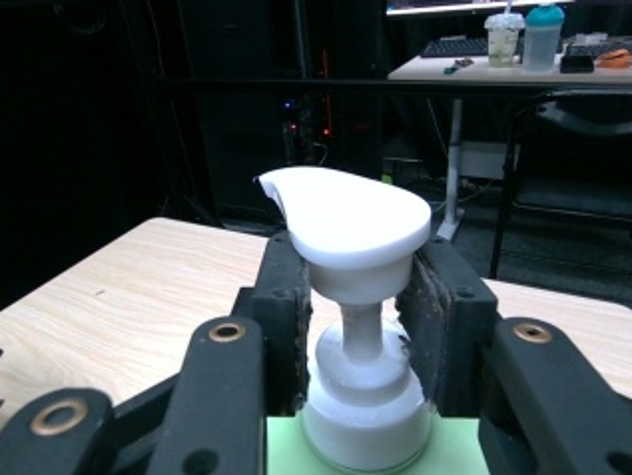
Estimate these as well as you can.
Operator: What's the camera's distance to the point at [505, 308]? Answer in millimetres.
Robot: approx. 533 millimetres
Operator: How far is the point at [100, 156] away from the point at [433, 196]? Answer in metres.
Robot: approx. 1.486 metres
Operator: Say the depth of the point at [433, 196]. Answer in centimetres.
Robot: approx. 214.7 centimetres
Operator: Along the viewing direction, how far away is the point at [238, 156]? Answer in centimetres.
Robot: approx. 187.3 centimetres
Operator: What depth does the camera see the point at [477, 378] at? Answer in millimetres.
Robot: approx. 79 millimetres
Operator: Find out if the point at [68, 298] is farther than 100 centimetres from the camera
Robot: nope
